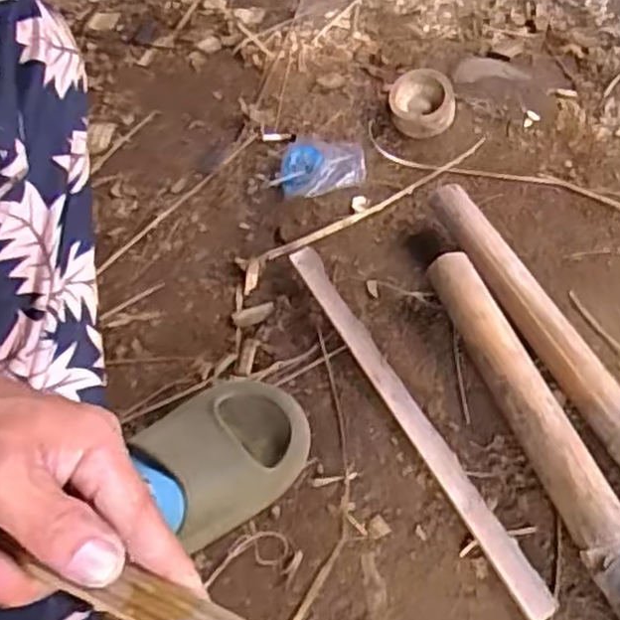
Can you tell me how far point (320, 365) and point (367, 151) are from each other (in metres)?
0.266

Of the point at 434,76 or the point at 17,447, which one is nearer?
the point at 17,447

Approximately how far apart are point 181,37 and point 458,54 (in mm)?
365

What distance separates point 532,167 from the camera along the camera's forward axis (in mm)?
793

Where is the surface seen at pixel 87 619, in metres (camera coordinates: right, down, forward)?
(-0.144, 0.203, 0.574)

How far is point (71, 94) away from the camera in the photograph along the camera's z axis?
53.0 centimetres

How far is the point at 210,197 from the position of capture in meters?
0.813

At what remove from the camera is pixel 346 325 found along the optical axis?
0.713 m

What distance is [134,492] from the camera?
0.348 m

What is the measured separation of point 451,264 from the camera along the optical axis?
0.680 m

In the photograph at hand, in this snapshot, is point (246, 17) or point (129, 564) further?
point (246, 17)

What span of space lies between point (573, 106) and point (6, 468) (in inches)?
28.67

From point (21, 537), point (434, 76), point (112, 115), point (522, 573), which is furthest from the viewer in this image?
point (112, 115)

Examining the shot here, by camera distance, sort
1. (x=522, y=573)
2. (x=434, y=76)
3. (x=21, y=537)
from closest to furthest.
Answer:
1. (x=21, y=537)
2. (x=522, y=573)
3. (x=434, y=76)

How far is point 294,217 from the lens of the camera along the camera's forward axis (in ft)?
2.595

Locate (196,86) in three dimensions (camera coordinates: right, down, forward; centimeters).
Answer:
(-14.0, -27.8, 91.1)

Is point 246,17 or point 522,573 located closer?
point 522,573

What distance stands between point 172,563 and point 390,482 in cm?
32.2

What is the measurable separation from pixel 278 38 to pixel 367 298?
40.8cm

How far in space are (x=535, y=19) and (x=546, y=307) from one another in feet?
1.558

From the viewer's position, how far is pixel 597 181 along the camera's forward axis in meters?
0.769

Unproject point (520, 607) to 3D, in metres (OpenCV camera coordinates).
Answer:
(0.160, 0.219, 0.578)

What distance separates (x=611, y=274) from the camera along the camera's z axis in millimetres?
708
